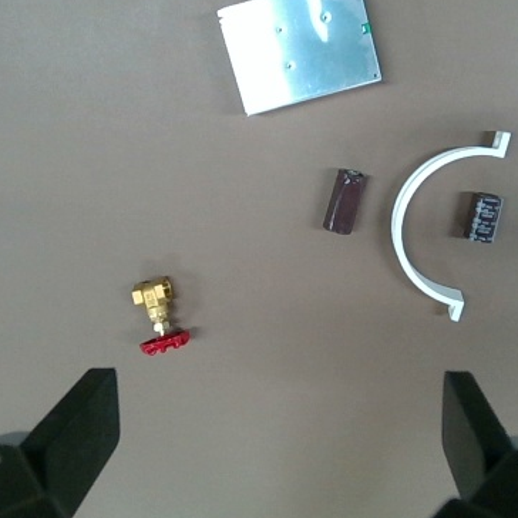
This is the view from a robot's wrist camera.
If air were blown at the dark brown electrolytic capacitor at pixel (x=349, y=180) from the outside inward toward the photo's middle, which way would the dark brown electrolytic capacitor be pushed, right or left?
left
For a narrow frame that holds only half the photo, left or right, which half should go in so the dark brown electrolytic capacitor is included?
right
